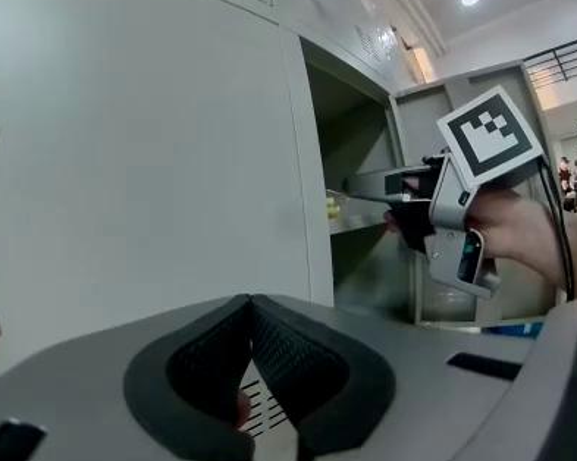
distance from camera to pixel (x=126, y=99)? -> approx. 8.8 cm
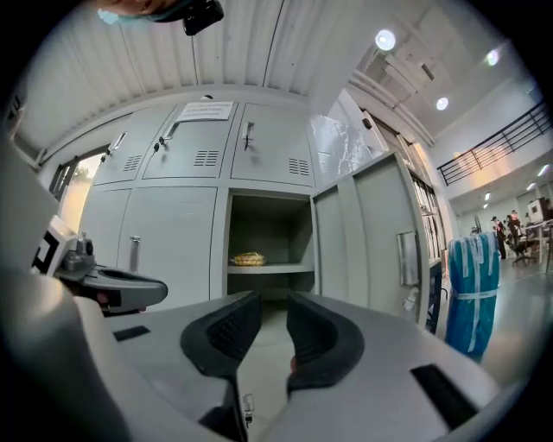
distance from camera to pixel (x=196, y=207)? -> approx. 30.0 cm
